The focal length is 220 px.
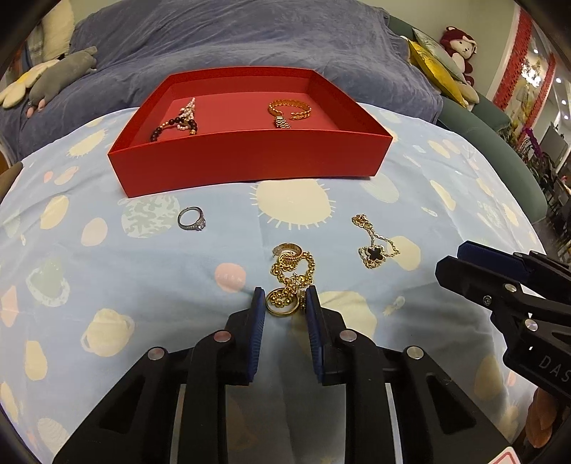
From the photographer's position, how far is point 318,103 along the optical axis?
29.7cm

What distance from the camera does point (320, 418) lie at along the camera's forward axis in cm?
8.9

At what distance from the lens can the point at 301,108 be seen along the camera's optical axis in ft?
0.92

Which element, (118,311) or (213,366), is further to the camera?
(118,311)

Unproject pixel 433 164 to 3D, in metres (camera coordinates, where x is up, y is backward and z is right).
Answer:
(0.114, -0.268, 0.222)

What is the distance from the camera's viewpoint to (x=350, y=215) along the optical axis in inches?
6.96

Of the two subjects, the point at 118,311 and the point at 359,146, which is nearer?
the point at 118,311

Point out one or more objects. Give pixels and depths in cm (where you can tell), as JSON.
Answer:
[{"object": "counter", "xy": [107, 285], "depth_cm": 11.0}, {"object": "dark bead bracelet", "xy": [176, 122]}, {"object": "gold chain", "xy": [291, 274]}, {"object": "silver ring", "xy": [192, 220]}, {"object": "red box", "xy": [249, 157], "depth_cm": 15.9}, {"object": "gold bangle", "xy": [288, 110]}]

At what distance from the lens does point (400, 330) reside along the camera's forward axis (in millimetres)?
124

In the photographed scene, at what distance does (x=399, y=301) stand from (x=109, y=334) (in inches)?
7.61

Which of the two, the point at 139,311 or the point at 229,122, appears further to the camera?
the point at 229,122

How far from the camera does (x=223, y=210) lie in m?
0.16

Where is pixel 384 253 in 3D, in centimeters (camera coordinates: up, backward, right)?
(-1.0, -15.9, 7.5)

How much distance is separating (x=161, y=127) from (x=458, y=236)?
1.187ft

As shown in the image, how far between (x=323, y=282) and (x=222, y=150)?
11.7 cm

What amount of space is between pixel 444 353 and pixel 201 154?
231mm

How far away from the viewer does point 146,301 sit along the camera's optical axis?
0.11 m

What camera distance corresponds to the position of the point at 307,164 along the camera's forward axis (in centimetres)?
17.8
